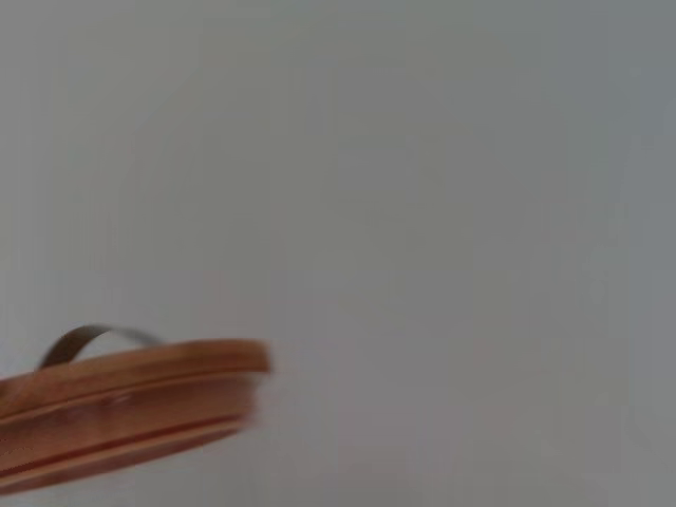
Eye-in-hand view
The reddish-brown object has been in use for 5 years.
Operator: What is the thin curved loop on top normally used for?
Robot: Probably for lifting or holding
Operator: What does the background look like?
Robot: It is a plain, blurry grey surface with no clear features.
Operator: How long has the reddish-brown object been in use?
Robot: 5 years
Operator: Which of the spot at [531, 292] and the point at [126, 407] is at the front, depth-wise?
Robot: the point at [126, 407]
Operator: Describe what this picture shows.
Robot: A blurry reddish-brown object with a rounded edge and a thin curved loop on top sits at the lower left against a plain grey background.
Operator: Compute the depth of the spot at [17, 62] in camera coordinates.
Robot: approx. 41.9cm
